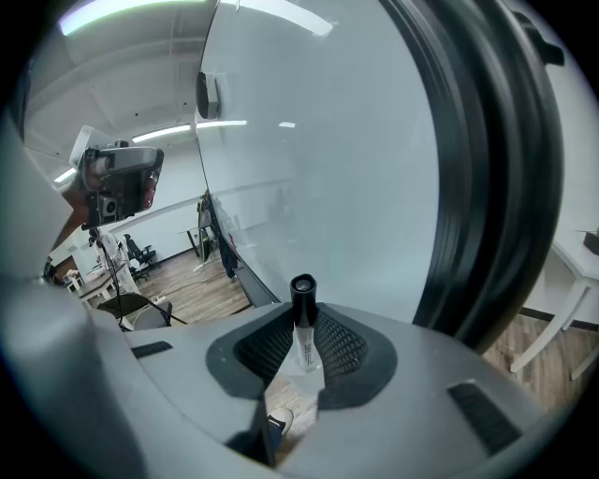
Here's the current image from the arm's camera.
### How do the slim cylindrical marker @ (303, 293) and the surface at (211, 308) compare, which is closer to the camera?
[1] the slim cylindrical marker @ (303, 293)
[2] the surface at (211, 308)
1

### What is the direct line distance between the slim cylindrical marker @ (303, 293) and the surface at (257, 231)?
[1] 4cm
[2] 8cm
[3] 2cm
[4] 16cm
4

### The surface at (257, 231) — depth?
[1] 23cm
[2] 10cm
1

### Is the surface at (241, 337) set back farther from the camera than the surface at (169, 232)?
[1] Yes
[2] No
2

